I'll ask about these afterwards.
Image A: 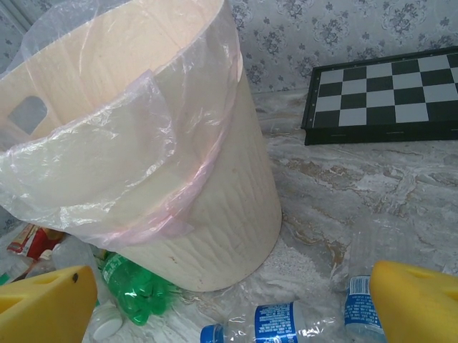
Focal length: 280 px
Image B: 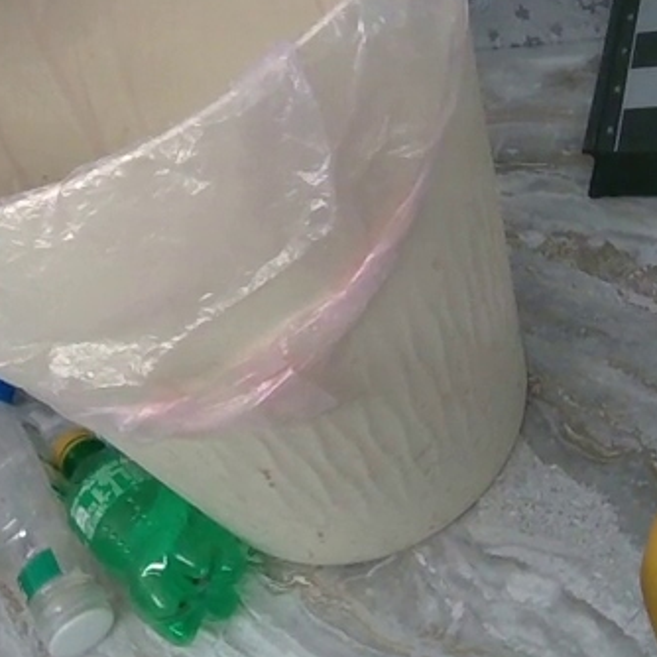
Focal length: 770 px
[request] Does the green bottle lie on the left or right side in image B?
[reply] left
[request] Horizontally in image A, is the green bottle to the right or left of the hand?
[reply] left
